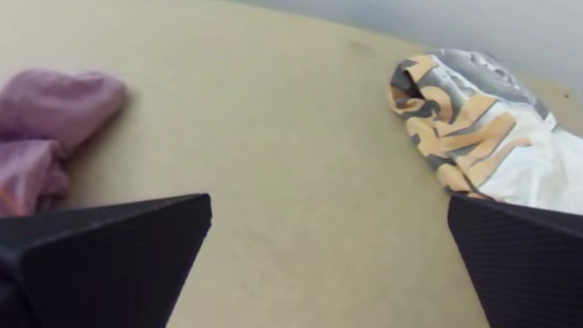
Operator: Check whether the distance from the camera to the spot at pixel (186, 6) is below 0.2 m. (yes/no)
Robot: No.
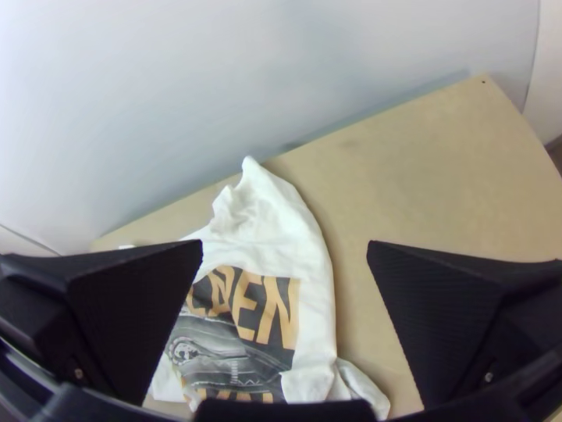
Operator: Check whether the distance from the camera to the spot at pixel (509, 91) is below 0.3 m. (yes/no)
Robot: No.
